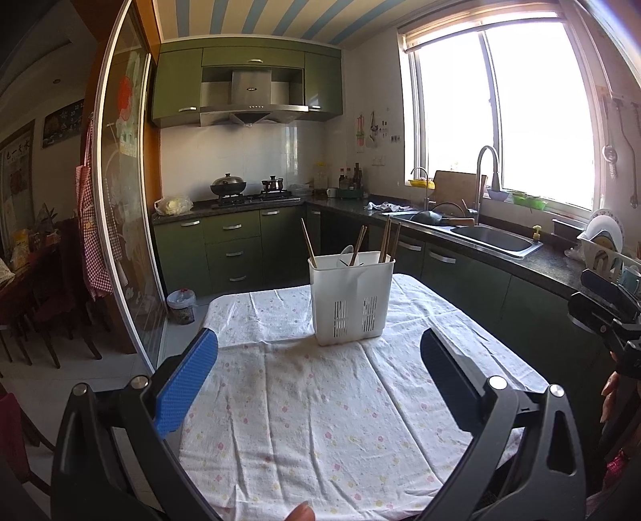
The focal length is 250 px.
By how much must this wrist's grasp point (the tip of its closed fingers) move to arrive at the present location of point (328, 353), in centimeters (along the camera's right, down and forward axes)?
(1.9, 12.8, 29.0)

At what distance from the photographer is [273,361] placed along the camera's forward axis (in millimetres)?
402

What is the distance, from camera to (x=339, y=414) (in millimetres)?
295

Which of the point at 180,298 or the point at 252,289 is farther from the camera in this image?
the point at 252,289

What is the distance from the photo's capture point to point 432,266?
0.932 m

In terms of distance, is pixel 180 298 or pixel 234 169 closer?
pixel 180 298

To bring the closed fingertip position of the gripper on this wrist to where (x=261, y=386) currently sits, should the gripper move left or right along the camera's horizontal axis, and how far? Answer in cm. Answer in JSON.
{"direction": "left", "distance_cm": 8.8}

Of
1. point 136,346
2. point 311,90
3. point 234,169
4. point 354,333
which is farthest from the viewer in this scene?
point 234,169

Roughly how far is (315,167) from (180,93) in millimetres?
1598

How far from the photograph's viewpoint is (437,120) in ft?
4.600

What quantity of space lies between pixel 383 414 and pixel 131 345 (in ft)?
5.522

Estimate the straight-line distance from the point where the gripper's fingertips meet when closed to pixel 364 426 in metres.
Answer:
0.240

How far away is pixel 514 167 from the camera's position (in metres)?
1.004

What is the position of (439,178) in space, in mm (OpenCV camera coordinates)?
(793, -553, 1409)

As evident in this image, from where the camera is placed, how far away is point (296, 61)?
171.1 centimetres

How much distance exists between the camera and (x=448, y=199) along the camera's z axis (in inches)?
51.14

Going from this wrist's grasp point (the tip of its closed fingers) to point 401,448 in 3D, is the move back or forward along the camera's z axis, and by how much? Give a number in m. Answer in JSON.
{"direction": "forward", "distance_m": 0.101}

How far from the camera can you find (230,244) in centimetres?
189.5

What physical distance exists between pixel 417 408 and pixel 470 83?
1770 mm

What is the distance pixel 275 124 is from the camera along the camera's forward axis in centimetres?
222.3

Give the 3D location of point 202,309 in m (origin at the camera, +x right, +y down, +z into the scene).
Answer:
(-0.962, 0.391, 1.875)

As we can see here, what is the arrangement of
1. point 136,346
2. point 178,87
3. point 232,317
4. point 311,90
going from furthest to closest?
point 311,90 > point 178,87 > point 136,346 > point 232,317

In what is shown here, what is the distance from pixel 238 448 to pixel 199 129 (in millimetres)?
2490

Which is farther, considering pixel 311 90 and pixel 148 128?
pixel 311 90

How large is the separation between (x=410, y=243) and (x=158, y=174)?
7.107 feet

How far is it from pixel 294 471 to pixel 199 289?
76.35 inches

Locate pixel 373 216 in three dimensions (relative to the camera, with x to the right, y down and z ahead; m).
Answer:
(0.292, -0.243, 1.268)
